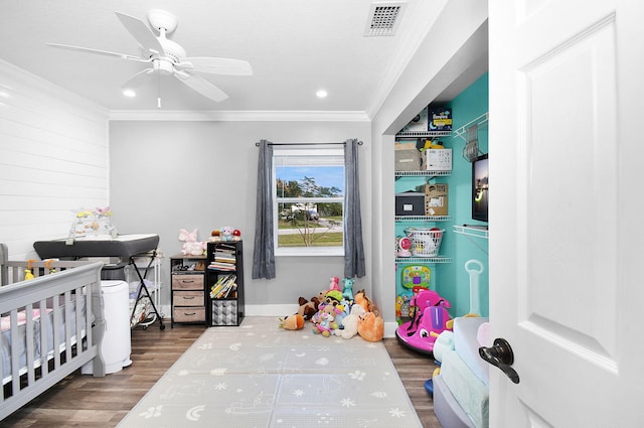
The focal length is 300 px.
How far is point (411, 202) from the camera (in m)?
3.309
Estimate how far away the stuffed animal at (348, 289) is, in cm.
352.9
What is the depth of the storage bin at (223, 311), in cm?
341.6
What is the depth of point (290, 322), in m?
3.275
